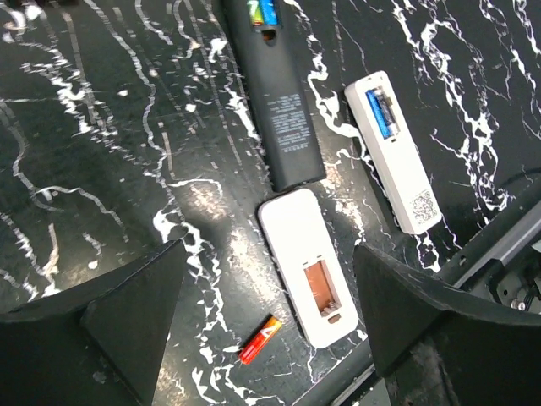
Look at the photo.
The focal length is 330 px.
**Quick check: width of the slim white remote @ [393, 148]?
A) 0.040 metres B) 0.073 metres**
A

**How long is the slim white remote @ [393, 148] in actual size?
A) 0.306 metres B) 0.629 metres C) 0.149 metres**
C

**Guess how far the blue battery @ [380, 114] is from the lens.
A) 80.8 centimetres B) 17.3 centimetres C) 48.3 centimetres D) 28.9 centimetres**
D

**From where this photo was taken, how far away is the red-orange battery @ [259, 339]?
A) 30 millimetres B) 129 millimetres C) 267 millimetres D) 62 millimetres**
C

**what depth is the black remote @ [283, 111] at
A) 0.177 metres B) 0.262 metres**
B

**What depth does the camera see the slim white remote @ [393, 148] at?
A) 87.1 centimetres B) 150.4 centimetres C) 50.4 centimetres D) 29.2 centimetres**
D

